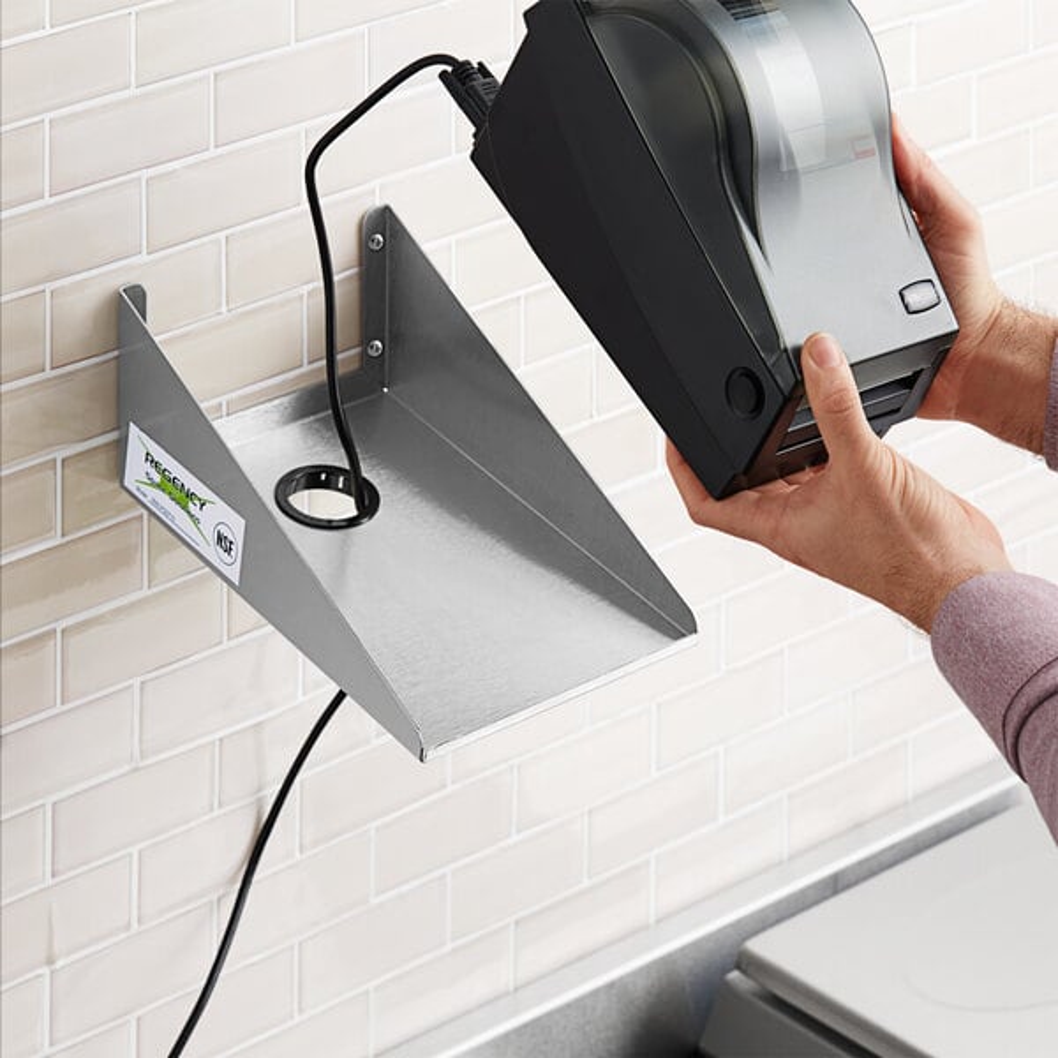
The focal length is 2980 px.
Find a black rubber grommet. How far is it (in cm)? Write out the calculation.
Pixel: (325, 485)
Edges: (275, 487), (381, 505)
Size in the image = √((381 - 275)² + (505 - 487)²) = 108 px
True size ≈ 7.2 cm
Depth = focal length · true size / size in the image = 2980 · 7.2 / 108 = 198.7 cm
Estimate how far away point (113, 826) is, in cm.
206.0
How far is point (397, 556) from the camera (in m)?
1.956
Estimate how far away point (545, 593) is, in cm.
192.6
